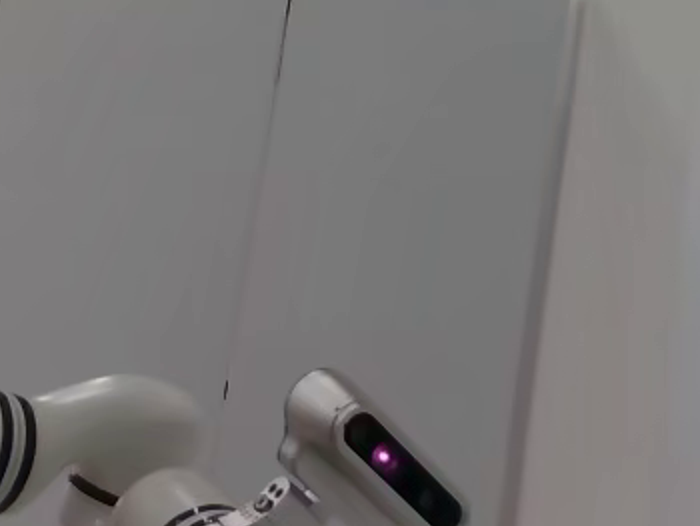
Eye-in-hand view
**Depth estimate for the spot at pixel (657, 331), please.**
Estimated at 114.4 centimeters.

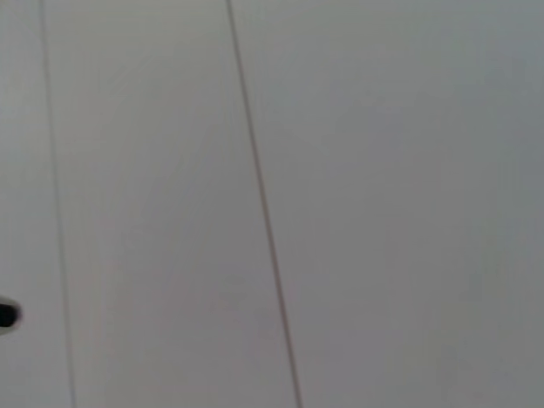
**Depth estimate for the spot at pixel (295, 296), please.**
Estimated at 58.5 centimeters.

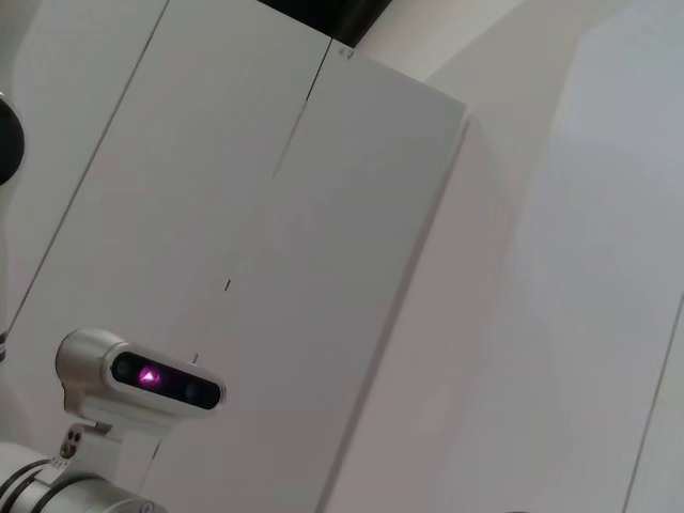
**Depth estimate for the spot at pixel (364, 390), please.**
Estimated at 139.9 centimeters.

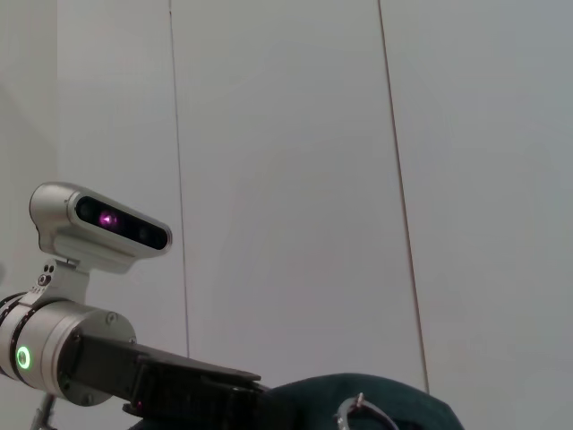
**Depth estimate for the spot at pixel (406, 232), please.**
Estimated at 58.5 centimeters.

